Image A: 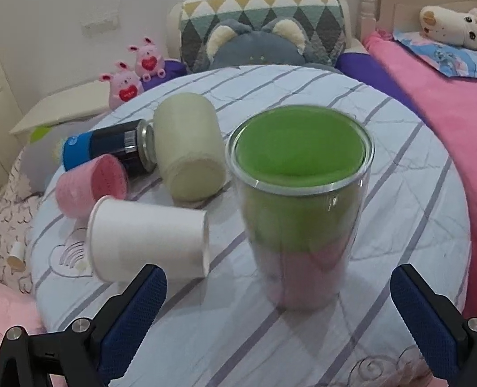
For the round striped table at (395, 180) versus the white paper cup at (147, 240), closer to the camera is the white paper cup.
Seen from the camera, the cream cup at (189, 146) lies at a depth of 0.251 m.
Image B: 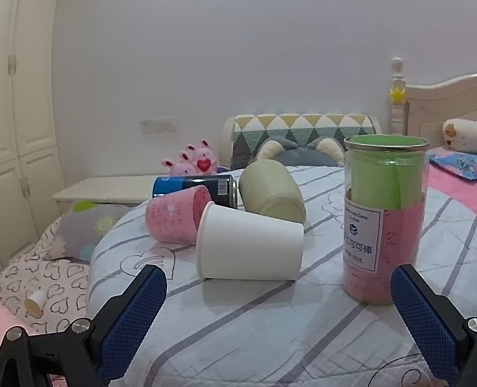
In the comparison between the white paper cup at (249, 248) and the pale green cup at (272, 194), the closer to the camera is the white paper cup.
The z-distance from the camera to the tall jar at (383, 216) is 0.173 m.
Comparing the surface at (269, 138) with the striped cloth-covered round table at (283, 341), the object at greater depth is the surface at (269, 138).
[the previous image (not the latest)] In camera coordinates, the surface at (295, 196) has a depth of 0.104 m.
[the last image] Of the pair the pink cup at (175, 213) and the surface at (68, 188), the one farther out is the surface at (68, 188).
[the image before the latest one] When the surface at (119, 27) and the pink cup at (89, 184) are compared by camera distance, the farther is the surface at (119, 27).
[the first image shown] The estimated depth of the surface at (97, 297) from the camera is 0.216 m.
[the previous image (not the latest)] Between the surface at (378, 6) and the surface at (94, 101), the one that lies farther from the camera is the surface at (94, 101).
